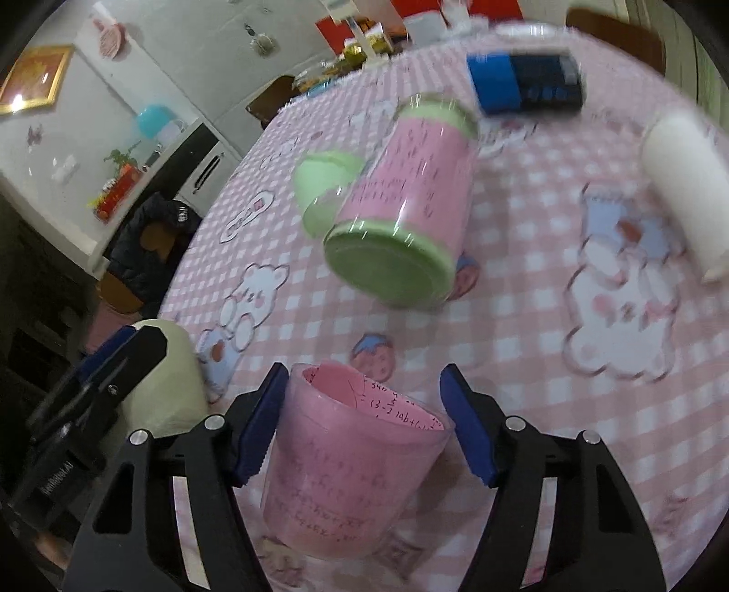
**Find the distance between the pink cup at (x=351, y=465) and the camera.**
I'd estimate 3 inches.

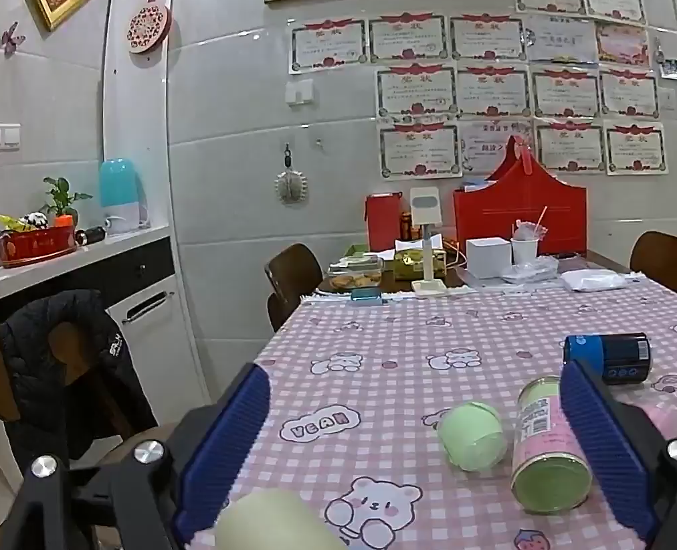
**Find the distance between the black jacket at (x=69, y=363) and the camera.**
I'd estimate 33 inches.

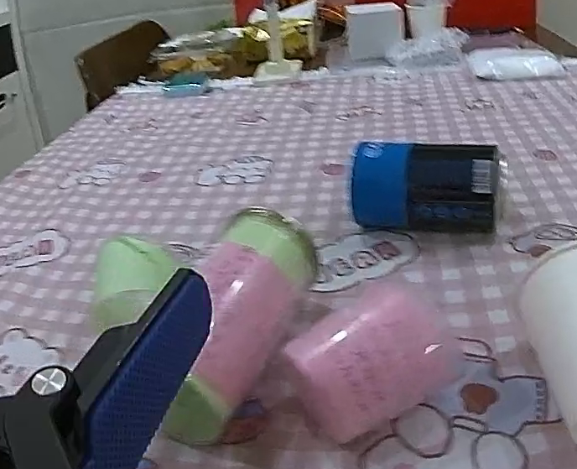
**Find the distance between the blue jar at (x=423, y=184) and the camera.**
I'd estimate 14 inches.

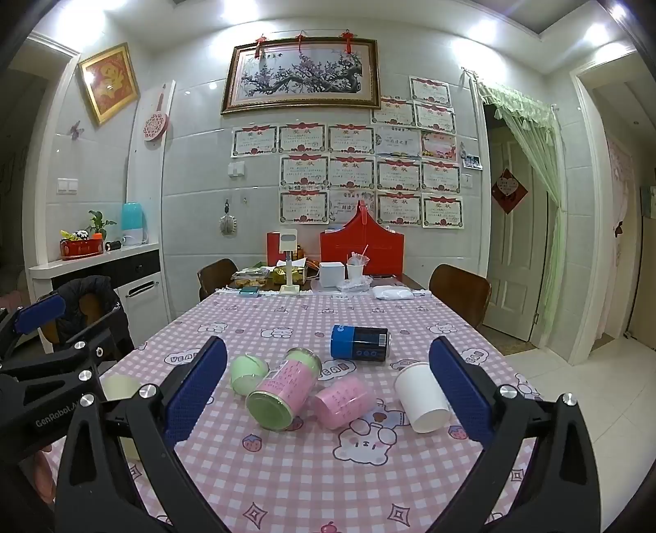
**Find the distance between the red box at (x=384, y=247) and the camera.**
I'd estimate 48 inches.

